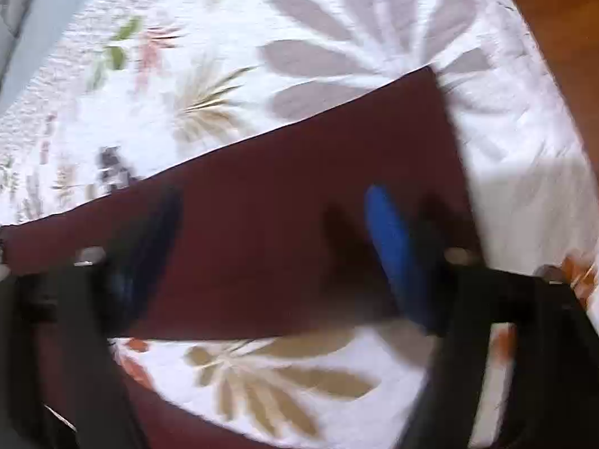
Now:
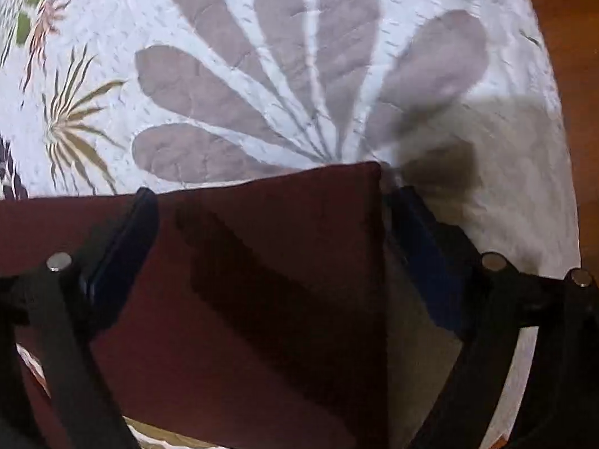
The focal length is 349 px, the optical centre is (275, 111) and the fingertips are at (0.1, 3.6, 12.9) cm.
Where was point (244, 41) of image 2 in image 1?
[339, 26]
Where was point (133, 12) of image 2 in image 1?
[247, 23]
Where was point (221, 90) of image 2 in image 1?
[330, 55]
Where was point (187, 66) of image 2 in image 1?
[301, 48]
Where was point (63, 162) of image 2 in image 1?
[195, 137]
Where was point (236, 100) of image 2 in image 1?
[341, 58]
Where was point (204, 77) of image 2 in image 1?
[316, 51]
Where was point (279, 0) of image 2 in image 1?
[358, 0]
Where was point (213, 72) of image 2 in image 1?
[322, 47]
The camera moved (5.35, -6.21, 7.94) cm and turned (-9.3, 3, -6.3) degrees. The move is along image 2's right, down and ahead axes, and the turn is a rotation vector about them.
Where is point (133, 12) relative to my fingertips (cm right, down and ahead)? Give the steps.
Same point in image 1: (247, 23)
Lens distortion: too large to triangulate
Depth ≈ 17.7 cm
Right of the camera ≈ -7.9 cm
Down from the camera ≈ -5.6 cm
Offset = (right, down, depth) - fingertips = (-7.9, -5.6, 17.7) - (0.1, 3.6, 12.9) = (-8.0, -9.2, 4.8) cm
Would the fingertips close on that exact spot? no
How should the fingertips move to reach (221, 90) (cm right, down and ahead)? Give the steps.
Same point in image 1: (330, 55)
Lens distortion: small
Without the rotation = (330, 55) rotated by (9.3, -3, 6.3) degrees = (322, 1)
Disparity in x = 322 - 221 = 101 px
Pixels from centre = 322 - 275 = 47 px
Depth = (focal length × move right - pixels from centre × move ahead) / disparity = (349 × 5.35 - 47 × 7.94) / 101 = (1867.15 - 373.18) / 101 = 1493.97 / 101 = 14.8 cm
Right of the camera = (x - centre x) × depth / focal length = (221 - 275) × 14.8 / 349 = -2.3 cm
Down from the camera = (y - centre y) × depth / focal length = (90 - 111) × 14.8 / 349 = -0.9 cm
Offset = (right, down, depth) - fingertips = (-2.3, -0.9, 14.8) - (0.1, 3.6, 12.9) = (-2.4, -4.5, 1.9) cm
Would the fingertips close on that exact spot? no
